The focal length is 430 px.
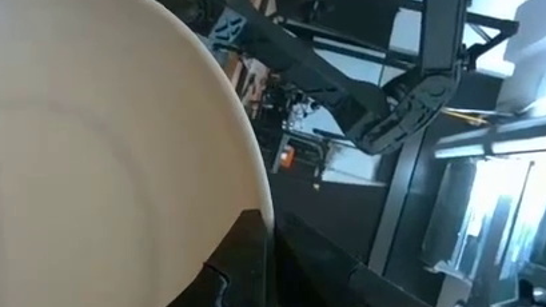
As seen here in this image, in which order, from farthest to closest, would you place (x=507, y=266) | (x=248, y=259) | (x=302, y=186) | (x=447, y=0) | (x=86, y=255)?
(x=302, y=186) → (x=507, y=266) → (x=447, y=0) → (x=86, y=255) → (x=248, y=259)

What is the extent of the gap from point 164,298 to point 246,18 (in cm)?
40.7

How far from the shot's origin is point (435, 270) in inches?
155.83

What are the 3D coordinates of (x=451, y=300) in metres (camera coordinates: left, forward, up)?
(-1.506, 3.804, -1.251)

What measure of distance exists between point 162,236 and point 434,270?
422.5 cm

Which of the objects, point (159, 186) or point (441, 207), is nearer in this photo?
point (159, 186)

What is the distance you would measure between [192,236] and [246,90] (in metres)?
1.952

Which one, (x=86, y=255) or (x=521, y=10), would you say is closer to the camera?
(x=86, y=255)

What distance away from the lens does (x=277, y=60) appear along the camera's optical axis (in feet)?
1.687

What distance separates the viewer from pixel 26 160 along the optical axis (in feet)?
0.461

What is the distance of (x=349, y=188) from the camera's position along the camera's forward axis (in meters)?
4.172

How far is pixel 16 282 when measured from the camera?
13.5cm

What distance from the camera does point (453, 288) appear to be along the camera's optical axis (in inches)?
150.68

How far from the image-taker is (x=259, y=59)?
1.697 ft

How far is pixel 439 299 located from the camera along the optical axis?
13.248 feet

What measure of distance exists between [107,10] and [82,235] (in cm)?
7.2

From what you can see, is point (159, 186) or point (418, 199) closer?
point (159, 186)

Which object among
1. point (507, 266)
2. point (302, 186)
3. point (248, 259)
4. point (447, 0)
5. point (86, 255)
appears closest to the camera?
point (248, 259)

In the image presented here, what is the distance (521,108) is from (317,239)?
4477 mm

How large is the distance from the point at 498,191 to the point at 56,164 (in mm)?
3802

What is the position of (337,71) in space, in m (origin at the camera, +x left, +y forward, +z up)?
(-0.076, 0.538, 0.100)

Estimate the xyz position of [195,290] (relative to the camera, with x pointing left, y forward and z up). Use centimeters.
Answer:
(1.2, 6.6, -2.1)

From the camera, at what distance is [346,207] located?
415.1 centimetres
